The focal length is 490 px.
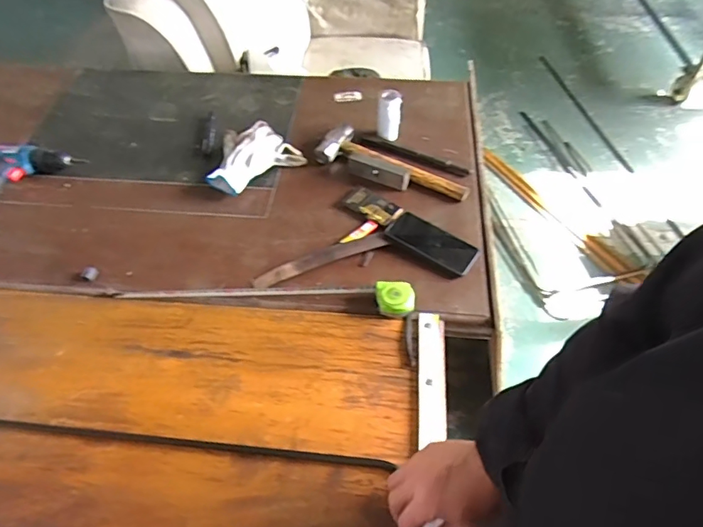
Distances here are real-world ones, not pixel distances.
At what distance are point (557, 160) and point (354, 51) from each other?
1.001 meters

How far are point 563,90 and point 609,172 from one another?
0.554 m

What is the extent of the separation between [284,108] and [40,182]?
53.3 centimetres

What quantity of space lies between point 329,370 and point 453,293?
0.784 ft

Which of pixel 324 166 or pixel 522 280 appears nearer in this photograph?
pixel 324 166

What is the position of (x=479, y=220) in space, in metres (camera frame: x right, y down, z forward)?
(0.240, -0.080, 0.910)

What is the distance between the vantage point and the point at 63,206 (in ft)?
3.078

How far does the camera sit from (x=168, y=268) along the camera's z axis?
0.843 metres

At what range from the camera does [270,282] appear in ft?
2.667

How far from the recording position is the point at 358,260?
84.2 cm

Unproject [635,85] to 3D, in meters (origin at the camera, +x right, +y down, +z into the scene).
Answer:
(1.421, -0.893, 2.436)

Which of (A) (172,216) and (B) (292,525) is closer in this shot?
(B) (292,525)

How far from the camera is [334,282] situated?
2.681 feet

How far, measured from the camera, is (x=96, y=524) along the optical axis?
1.994ft

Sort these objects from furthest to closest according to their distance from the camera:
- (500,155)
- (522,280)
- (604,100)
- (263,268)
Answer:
(604,100) > (500,155) > (522,280) > (263,268)

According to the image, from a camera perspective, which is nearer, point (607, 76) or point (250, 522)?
point (250, 522)

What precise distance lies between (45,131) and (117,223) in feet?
1.250

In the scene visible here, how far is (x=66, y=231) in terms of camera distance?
0.897 metres

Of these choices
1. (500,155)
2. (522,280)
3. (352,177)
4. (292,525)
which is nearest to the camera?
(292,525)

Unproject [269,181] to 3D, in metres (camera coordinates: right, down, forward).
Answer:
(-0.163, -0.163, 0.972)

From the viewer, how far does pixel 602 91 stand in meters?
2.416

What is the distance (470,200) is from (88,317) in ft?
2.283

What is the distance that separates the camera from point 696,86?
2.214m
